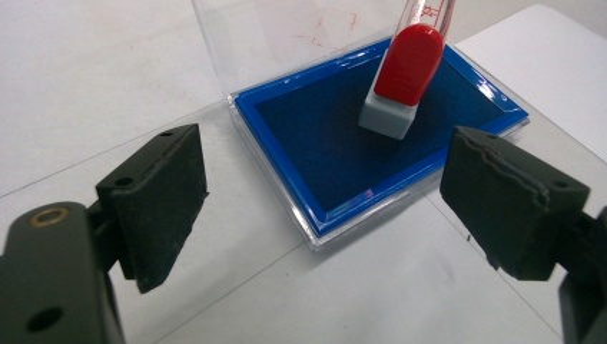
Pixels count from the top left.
The photo places the spot at (60, 197) at a depth of 0.140 m.
Measured from the camera, the spot at (461, 241) is 0.143 m away.
The depth of the spot at (440, 66) is 0.182 m.
The distance separating the spot at (433, 79) and the spot at (314, 227) is roughly 0.113 m.
